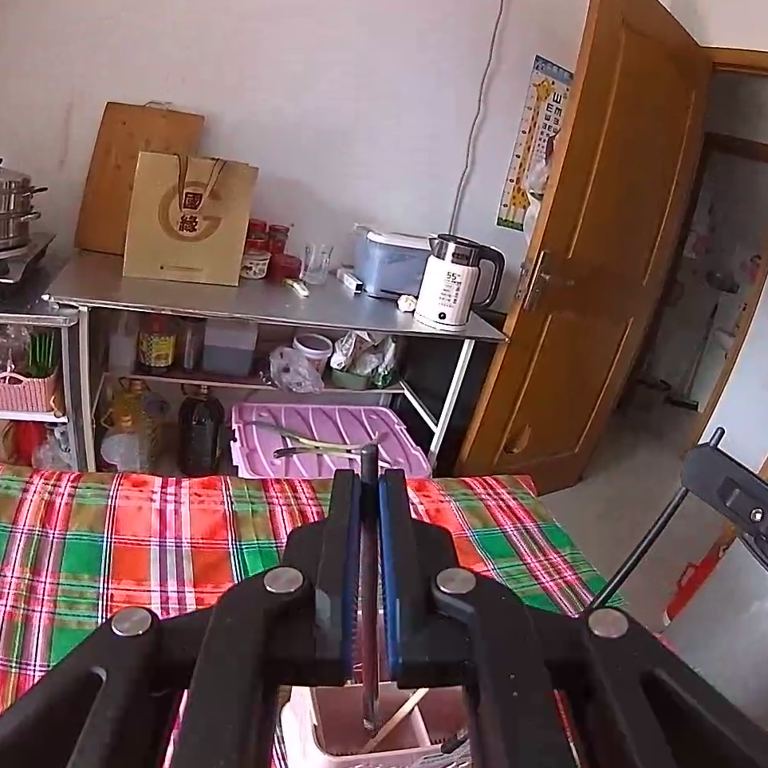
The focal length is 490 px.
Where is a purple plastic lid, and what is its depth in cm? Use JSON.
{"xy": [330, 436], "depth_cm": 142.6}
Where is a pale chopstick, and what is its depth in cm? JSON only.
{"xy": [396, 718], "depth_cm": 26.2}
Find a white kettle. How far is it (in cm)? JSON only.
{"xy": [453, 281], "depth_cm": 125.1}
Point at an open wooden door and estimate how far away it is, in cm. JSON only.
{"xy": [602, 244], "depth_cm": 142.9}
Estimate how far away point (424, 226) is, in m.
1.652
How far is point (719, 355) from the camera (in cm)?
332.0
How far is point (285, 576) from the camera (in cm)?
7.9
